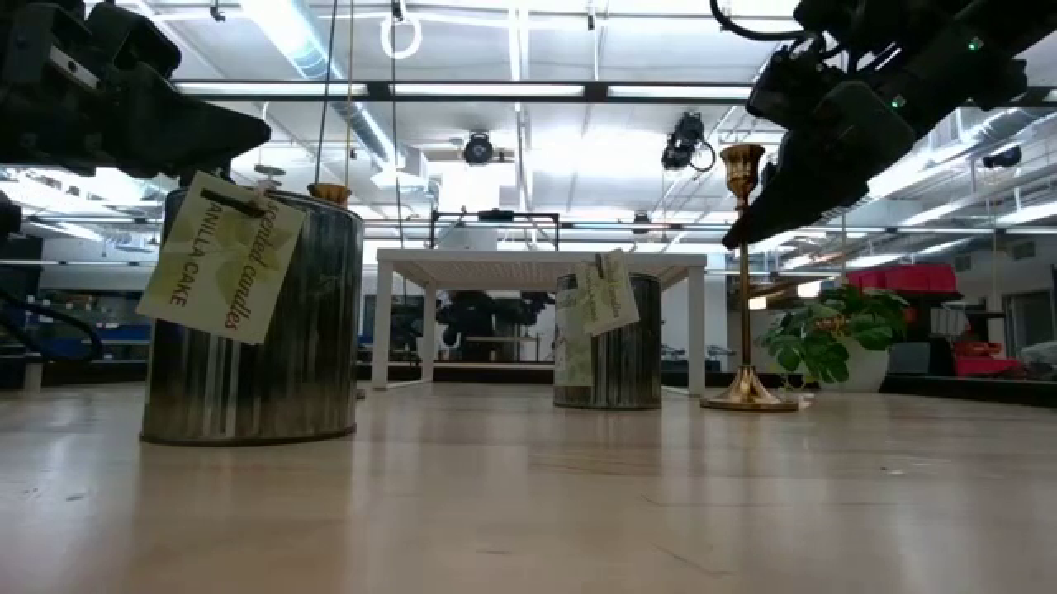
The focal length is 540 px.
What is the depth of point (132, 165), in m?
0.386
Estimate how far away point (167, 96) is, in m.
0.362
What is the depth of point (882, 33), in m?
0.380
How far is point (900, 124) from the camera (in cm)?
30.1
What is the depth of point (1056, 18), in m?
0.356
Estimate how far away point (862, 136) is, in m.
0.305
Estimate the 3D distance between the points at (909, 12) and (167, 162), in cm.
52.9
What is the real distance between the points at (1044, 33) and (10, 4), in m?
0.702
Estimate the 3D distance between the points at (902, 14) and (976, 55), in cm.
5.4
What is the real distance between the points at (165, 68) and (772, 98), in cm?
45.9
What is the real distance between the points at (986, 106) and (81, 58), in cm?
63.4
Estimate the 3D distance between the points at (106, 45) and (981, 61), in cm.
58.8
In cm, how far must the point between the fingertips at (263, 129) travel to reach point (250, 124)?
1.0
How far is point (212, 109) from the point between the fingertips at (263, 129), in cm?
3.3
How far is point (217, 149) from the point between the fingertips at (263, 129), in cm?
3.8
